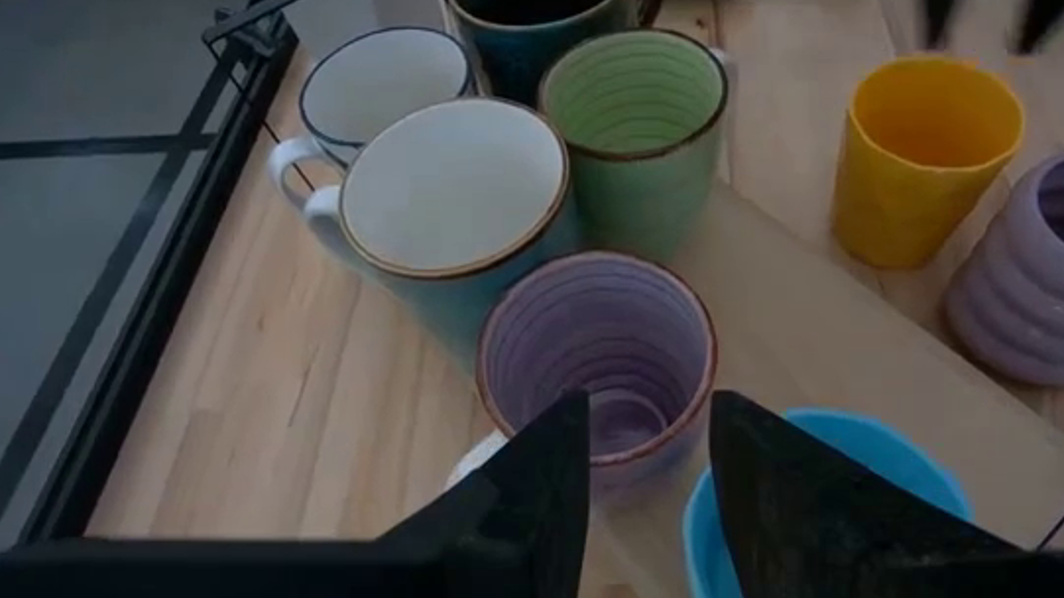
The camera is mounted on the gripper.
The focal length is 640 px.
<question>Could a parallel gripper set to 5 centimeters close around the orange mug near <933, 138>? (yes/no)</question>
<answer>no</answer>
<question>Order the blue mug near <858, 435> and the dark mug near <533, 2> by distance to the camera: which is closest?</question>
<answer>blue mug</answer>
